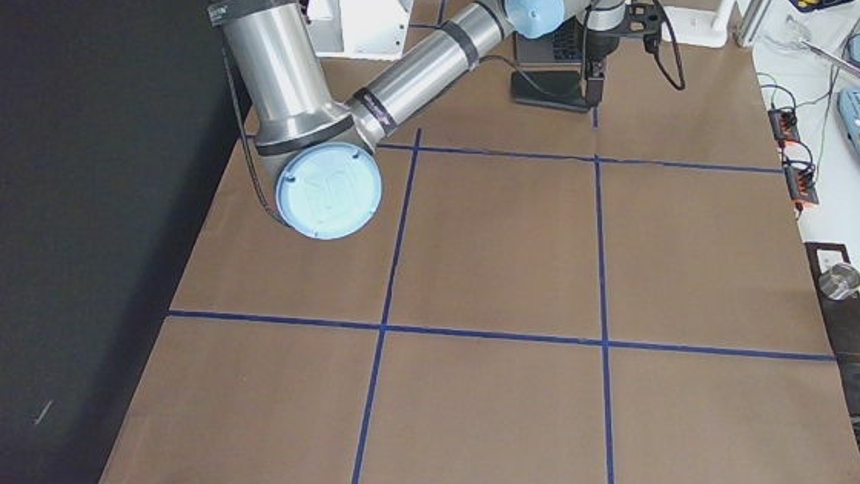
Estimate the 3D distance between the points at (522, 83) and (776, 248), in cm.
64.8
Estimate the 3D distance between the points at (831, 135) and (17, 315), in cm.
165.6
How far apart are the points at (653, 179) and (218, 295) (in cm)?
89.3
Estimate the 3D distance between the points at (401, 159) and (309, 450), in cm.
58.4
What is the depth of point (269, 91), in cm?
61.9
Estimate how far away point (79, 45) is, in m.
0.875
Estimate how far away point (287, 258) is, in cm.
110.1
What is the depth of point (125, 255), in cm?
105.7
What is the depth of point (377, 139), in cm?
81.9
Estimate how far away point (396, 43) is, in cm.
142.4
